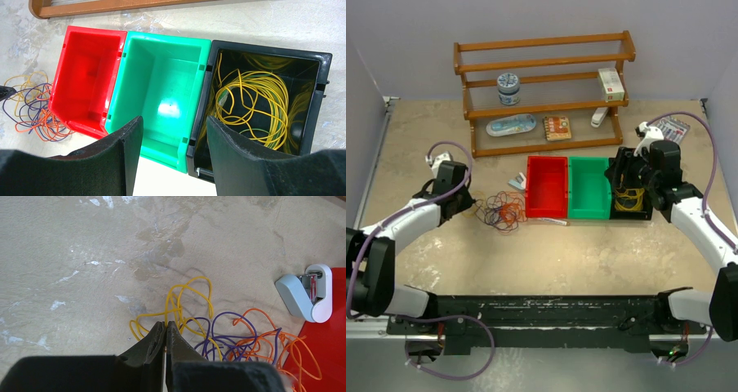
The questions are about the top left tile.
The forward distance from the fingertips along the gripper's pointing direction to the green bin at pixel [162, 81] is 0.14m.
